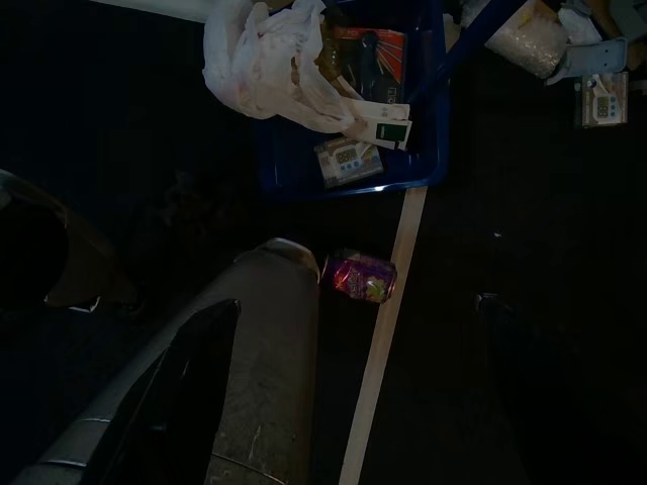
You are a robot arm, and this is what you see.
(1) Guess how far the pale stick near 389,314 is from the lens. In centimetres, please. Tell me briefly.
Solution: The pale stick near 389,314 sits 63.5 centimetres from the camera.
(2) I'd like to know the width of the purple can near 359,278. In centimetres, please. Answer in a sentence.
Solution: The real-world width of the purple can near 359,278 is close to 6.7 centimetres.
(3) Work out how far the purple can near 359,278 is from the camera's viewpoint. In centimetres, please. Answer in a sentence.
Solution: From the viewpoint of this photo, the purple can near 359,278 is 57.9 centimetres away.
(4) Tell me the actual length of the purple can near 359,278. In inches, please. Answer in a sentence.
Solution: At full length, the purple can near 359,278 measures close to 4.1 inches.
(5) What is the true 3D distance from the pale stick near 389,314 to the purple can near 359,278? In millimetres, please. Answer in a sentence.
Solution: Taking depth into account, the pale stick near 389,314 and the purple can near 359,278 are 100 millimetres apart.
